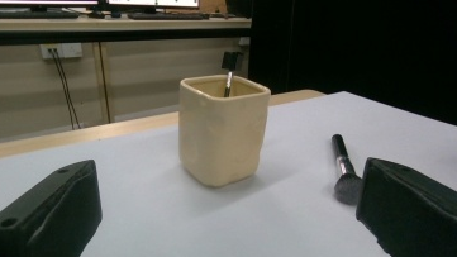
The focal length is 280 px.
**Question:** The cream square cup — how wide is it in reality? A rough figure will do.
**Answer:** 0.10 m

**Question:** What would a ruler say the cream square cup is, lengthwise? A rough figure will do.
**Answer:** 0.14 m

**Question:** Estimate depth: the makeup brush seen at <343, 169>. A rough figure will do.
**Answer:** 0.34 m

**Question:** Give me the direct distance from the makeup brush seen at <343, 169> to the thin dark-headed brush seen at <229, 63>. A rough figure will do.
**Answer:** 0.19 m

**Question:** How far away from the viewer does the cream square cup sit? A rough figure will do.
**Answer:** 0.27 m

